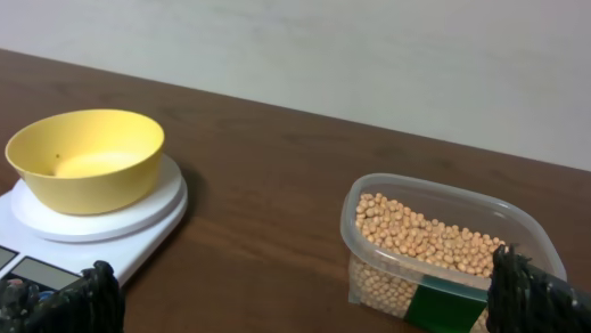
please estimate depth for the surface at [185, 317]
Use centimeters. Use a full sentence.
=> The estimated depth of the surface at [185, 317] from the camera is 27.5cm.
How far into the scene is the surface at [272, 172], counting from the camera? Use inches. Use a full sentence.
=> Measured from the camera, the surface at [272, 172] is 17.9in away.
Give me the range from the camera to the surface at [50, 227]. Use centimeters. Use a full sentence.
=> The distance from the camera to the surface at [50, 227] is 28.2cm.
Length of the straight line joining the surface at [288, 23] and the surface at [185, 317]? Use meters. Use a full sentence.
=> Measured in 3D, the distance from the surface at [288, 23] to the surface at [185, 317] is 0.442m.
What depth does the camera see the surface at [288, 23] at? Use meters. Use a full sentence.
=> The estimated depth of the surface at [288, 23] from the camera is 0.560m.
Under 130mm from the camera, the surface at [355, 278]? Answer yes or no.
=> No.
